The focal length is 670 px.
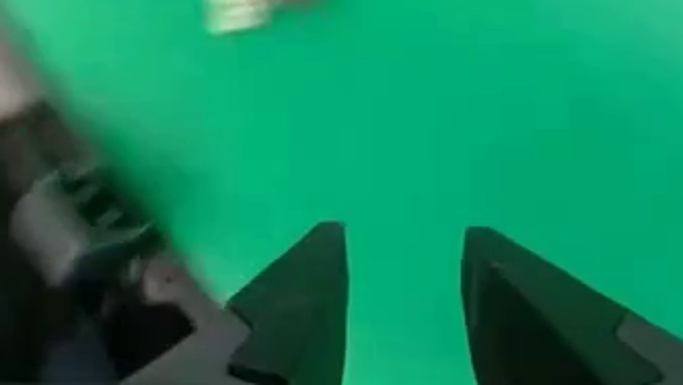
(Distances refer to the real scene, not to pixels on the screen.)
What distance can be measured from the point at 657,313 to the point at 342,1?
0.17 meters

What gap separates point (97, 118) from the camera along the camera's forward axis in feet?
1.16

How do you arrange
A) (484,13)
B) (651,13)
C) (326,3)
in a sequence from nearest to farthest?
(651,13)
(484,13)
(326,3)

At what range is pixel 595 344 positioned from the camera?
6.7cm

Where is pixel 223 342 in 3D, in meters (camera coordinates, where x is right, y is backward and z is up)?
(-0.012, -0.068, -0.015)

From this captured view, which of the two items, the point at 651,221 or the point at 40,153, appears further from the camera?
the point at 40,153

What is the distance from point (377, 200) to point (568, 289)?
0.641 ft

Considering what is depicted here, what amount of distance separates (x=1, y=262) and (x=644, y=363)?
352 mm

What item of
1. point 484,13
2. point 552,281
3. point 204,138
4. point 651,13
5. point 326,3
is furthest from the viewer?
point 204,138

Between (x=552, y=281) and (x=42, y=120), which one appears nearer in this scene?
(x=552, y=281)

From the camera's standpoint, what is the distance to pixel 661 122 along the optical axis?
0.724 ft

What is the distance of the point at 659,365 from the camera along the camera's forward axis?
63 mm

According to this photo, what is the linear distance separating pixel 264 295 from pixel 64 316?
299mm

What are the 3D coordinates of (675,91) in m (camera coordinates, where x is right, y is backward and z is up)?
(0.111, -0.218, 0.034)

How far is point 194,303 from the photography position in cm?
32.1

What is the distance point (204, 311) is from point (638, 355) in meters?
0.27

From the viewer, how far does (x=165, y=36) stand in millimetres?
327

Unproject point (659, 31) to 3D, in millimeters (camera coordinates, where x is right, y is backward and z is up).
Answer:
(107, -219, 54)

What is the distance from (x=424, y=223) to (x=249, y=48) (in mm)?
115

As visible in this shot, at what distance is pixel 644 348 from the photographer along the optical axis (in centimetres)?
6.6

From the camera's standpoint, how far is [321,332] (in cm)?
8.0

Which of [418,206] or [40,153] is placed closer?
[418,206]

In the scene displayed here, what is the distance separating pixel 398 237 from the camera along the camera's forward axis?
0.890 ft
